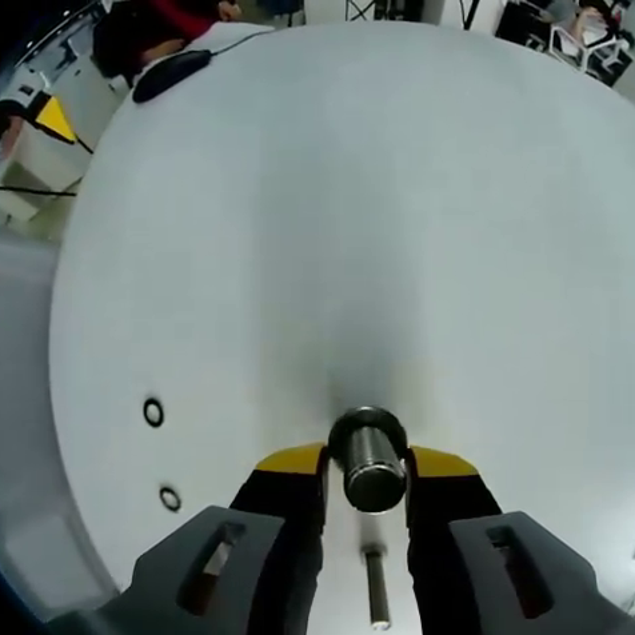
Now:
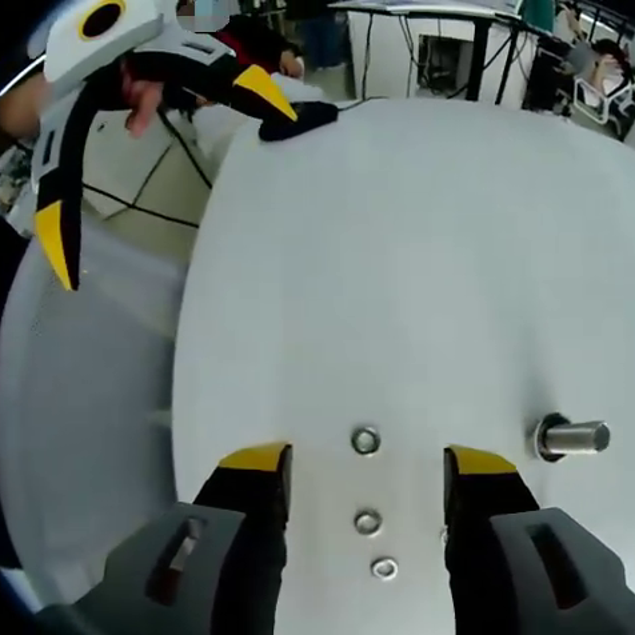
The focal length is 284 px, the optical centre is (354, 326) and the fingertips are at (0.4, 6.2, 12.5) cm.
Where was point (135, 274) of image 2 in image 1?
[21, 269]
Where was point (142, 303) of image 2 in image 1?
[27, 295]
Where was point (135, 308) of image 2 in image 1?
[22, 301]
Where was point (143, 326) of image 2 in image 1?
[30, 315]
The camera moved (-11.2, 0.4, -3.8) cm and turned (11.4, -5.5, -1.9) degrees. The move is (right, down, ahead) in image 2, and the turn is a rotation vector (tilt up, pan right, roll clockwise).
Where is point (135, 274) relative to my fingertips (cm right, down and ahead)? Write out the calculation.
In image 1: (21, 269)
Lens distortion: too large to triangulate
Depth by eye ≈ 19.5 cm
Right of the camera ≈ -19.6 cm
Down from the camera ≈ -4.7 cm
From the fingertips = (right, down, depth) − fingertips = (-19.6, -4.7, 19.5) − (0.4, 6.2, 12.5) = (-20.0, -10.9, 7.0) cm
If I closed now, would that point be between the fingertips? no
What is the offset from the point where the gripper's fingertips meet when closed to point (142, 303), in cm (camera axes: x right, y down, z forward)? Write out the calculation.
In image 1: (27, 295)
Lens distortion: too large to triangulate
Depth by eye ≈ 20.1 cm
Right of the camera ≈ -18.9 cm
Down from the camera ≈ -2.1 cm
From the fingertips = (right, down, depth) − fingertips = (-18.9, -2.1, 20.1) − (0.4, 6.2, 12.5) = (-19.3, -8.3, 7.6) cm
If I closed now, would that point be between the fingertips? no
